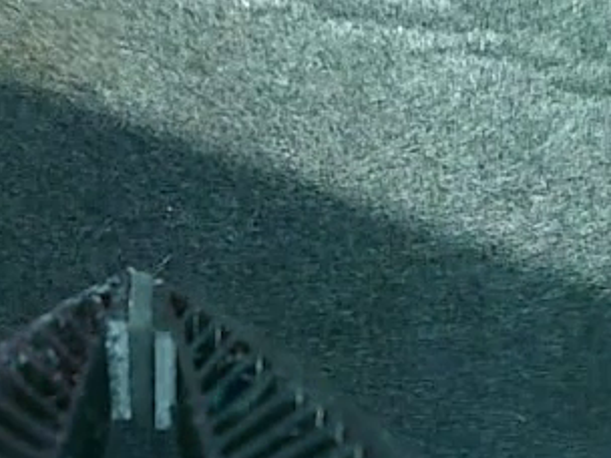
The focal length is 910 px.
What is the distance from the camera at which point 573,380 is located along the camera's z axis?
0.725ft

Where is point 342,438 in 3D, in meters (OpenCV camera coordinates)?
(0.004, 0.022, 0.101)

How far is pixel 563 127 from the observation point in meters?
0.206

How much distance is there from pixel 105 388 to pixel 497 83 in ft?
0.391

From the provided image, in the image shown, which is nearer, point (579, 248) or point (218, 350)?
point (218, 350)

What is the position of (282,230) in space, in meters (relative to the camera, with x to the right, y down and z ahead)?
(-0.005, 0.000, 0.205)

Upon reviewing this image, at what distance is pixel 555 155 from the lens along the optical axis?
0.208 meters

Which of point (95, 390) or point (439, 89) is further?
point (439, 89)

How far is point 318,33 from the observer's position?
19.5cm

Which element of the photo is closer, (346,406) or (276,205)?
(346,406)

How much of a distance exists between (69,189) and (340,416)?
11.2cm

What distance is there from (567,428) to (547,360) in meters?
0.017

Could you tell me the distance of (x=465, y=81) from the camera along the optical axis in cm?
20.1

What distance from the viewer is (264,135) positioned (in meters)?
0.200

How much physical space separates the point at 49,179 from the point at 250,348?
0.096 metres

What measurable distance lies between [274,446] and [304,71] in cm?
11.2

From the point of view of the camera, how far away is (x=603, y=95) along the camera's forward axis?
0.674 feet

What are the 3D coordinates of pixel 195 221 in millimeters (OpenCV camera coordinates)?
(-24, -1, 202)

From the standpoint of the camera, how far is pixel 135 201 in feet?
0.655

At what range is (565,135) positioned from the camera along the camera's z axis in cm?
20.7

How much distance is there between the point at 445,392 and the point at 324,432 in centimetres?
12.1
